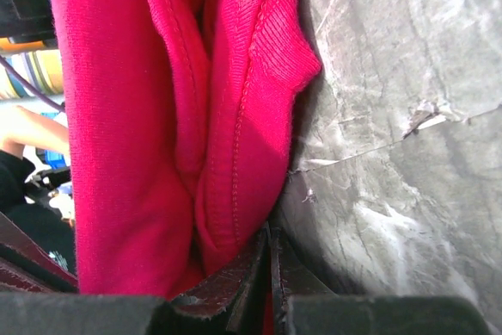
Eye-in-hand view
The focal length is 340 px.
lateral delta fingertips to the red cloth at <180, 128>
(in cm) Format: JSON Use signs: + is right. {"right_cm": -2.6}
